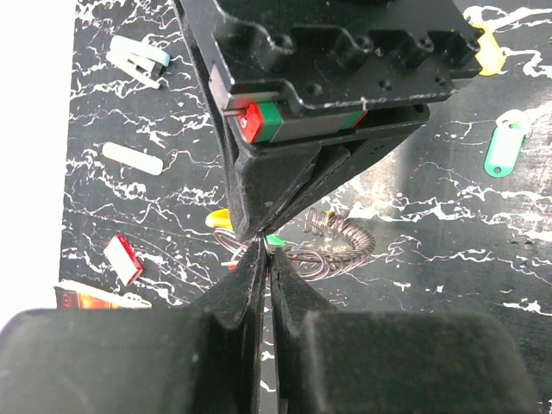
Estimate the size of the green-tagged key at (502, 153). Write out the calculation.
Physical size ≈ 4.8 cm
Endpoints: (494, 176), (513, 123)
Size in the image = √((513 − 494)² + (176 − 123)²) = 56 px
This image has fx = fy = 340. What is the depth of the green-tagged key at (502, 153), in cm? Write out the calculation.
Depth = focal length × physical size / size in the image = 340 × 4.8 / 56 = 29.1 cm
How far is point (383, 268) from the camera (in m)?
0.347
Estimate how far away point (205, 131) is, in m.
0.446
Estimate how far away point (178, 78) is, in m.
0.467
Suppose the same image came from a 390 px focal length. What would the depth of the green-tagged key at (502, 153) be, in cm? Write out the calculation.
Depth = focal length × physical size / size in the image = 390 × 4.8 / 56 = 33.4 cm
